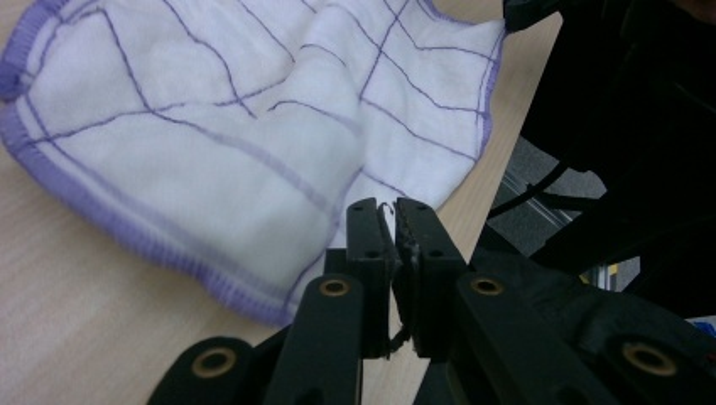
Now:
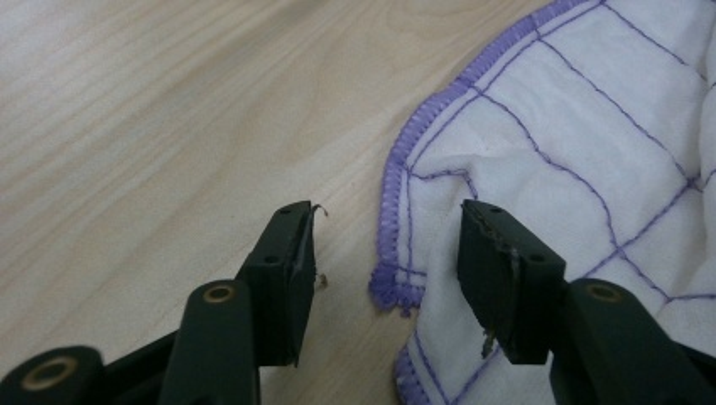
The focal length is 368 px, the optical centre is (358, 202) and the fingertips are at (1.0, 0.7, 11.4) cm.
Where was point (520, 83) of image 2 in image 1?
out of view
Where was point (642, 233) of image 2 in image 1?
[257, 93]
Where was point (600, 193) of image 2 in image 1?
[224, 58]
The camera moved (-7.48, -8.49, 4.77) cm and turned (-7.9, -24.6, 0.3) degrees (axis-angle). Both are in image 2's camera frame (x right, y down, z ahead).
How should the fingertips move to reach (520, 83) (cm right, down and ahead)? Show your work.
Match in image 1: out of view, so can't triangulate
Estimated depth ≈ 14.7 cm
Right of the camera = (x - centre x) × depth / focal length = (520 - 358) × 14.7 / 368 = 6.5 cm
Down from the camera = (y - centre y) × depth / focal length = (83 - 202) × 14.7 / 368 = -4.8 cm
From the fingertips = (right, down, depth) - fingertips = (6.5, -4.8, 14.7) - (1.0, 0.7, 11.4) = (5.5, -5.5, 3.3) cm
If I closed now, would that point be between the fingertips? no
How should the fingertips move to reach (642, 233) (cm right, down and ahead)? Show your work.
Match in image 1: (257, 93)
Lens distortion: small
Without the rotation = (257, 93) rotated by (7.9, 24.6, -0.3) degrees = (416, 38)
Shift in x = 416 - 642 = -226 px
Pixels from centre = 416 - 358 = 58 px
Depth = (focal length × move right - pixels from centre × move ahead) / shift = (368 × (-7.48) - 58 × 4.77) / (-226) = (-2752.64 - 276.66) / (-226) = -3029.3 / (-226) = 13.4 cm
Right of the camera ≈ 10.5 cm
Down from the camera ≈ 1.1 cm
From the fingertips = (right, down, depth) - fingertips = (10.5, 1.1, 13.4) - (1.0, 0.7, 11.4) = (9.5, 0.4, 2.0) cm
If I closed now, would that point be between the fingertips? no
